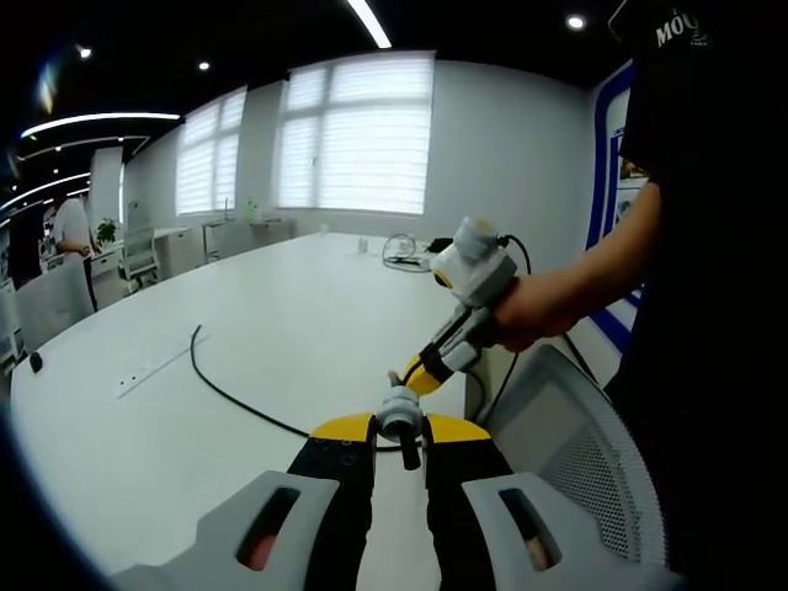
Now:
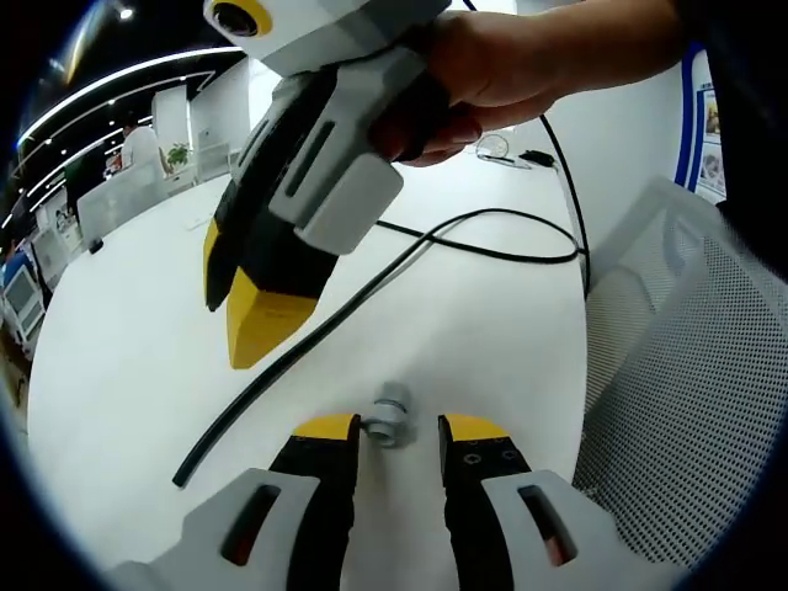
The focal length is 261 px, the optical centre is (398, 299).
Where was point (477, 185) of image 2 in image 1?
[374, 326]
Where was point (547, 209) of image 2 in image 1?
hidden
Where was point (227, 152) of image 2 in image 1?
[152, 234]
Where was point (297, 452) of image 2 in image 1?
on the gripper
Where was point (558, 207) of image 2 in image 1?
hidden
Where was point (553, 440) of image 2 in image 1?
out of view
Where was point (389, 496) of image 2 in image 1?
out of view
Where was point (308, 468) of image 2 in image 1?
on the gripper
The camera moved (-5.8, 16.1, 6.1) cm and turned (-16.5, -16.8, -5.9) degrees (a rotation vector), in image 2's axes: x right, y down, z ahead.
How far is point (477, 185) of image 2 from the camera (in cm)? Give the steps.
Match in image 1: (374, 326)
Lens distortion: too large to triangulate
Depth by eye ≈ 56.8 cm
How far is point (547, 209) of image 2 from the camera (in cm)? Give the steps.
Match in image 1: hidden, so can't triangulate
Depth by eye ≈ 46.7 cm
